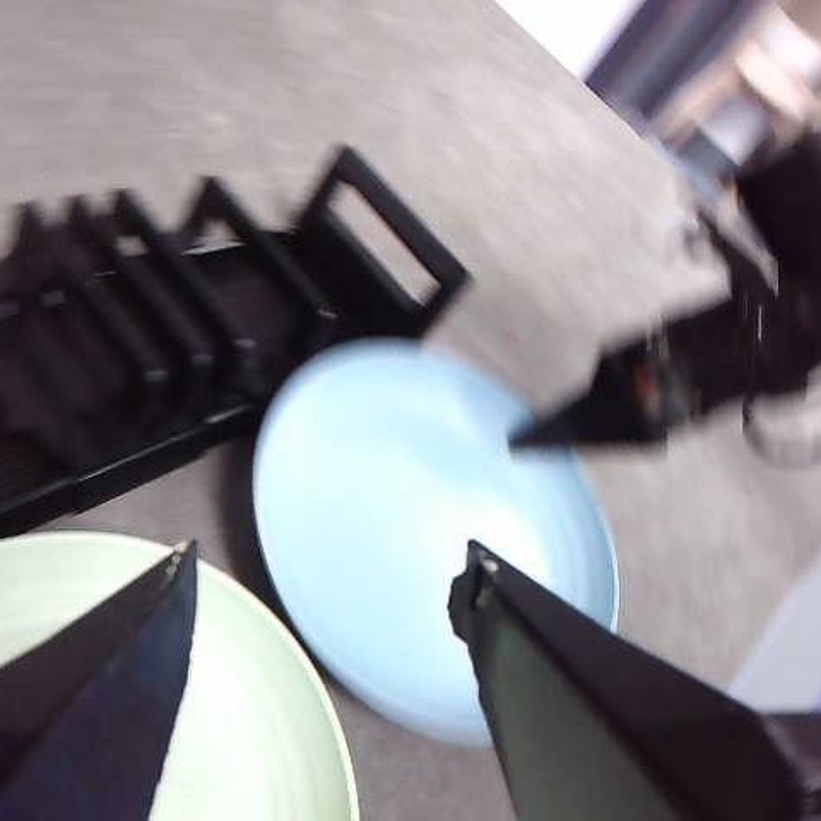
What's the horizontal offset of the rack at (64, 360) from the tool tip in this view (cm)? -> 13 cm left
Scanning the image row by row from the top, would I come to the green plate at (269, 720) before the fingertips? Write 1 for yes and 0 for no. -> 0
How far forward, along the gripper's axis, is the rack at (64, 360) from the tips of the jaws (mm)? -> 236 mm
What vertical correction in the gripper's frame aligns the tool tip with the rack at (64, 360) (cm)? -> 3 cm down
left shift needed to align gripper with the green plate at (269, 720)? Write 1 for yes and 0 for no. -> 1
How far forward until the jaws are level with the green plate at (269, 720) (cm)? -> 14 cm
